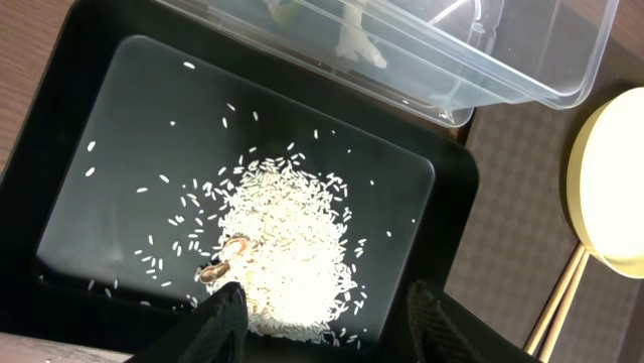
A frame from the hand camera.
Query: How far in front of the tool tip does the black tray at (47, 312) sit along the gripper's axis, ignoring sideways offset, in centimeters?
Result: 6.1 cm.
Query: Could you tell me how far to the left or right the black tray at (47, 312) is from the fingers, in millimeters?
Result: Left 156 mm.
